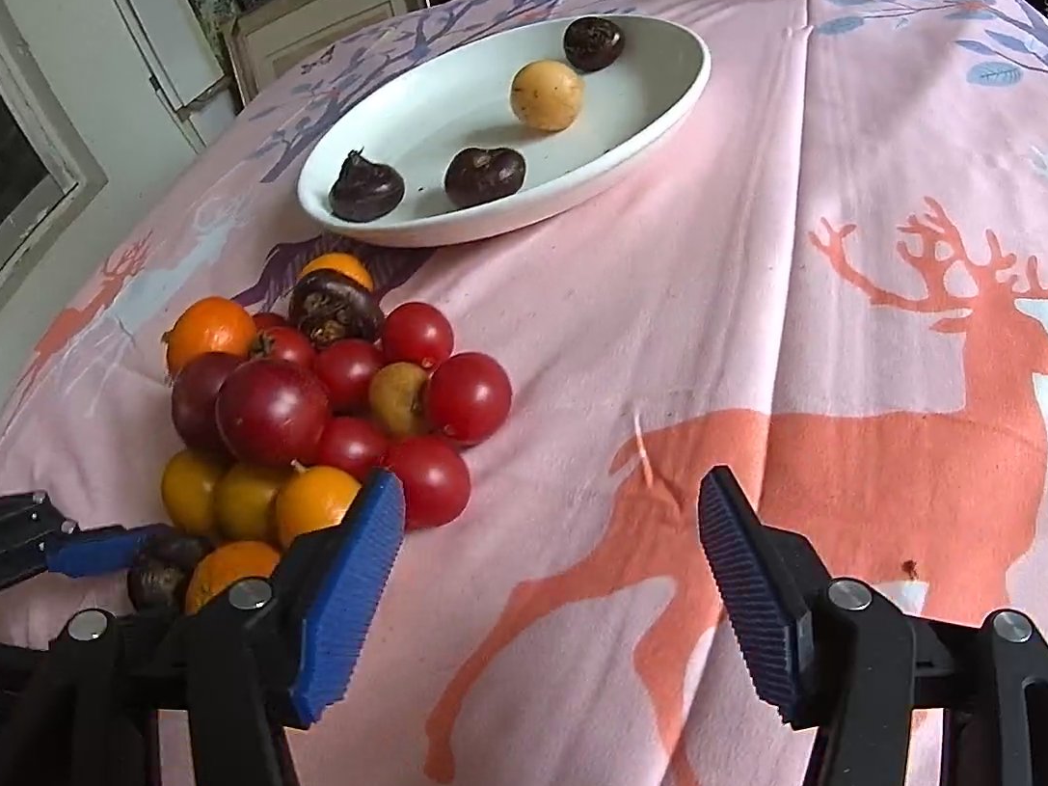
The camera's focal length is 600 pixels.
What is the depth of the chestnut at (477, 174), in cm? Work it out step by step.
True span ≈ 4.1 cm
Edge pixels: (444, 182), (525, 164)
Apparent span = √((525 - 444)² + (182 - 164)²) = 83 px
Distance = focal length × true span / apparent span = 600 × 4.1 / 83 = 29.6 cm
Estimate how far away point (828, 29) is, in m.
0.352
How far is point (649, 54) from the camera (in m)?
0.355
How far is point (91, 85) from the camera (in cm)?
105.2
